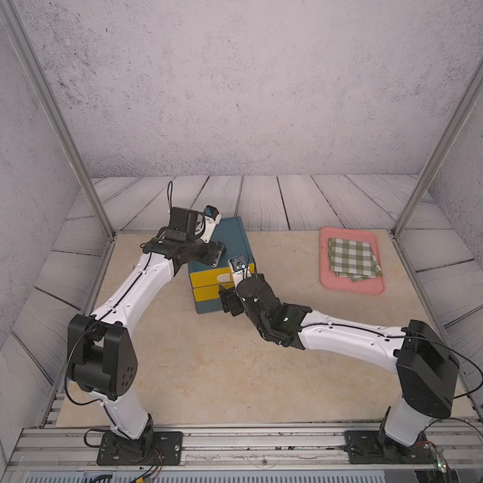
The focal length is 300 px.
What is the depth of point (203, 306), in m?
0.96
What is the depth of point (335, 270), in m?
1.10
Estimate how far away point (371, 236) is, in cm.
121.7
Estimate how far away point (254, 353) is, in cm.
91.0
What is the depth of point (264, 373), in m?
0.87
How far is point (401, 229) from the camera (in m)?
1.23
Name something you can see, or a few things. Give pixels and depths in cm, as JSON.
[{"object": "pink tray", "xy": [375, 285], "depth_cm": 106.4}, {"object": "green checked cloth", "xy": [351, 259], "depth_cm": 112.7}]
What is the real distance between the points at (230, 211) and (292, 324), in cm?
68.7
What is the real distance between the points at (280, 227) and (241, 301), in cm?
68.8
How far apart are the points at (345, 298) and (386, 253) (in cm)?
26.9
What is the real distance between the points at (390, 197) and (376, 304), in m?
0.42
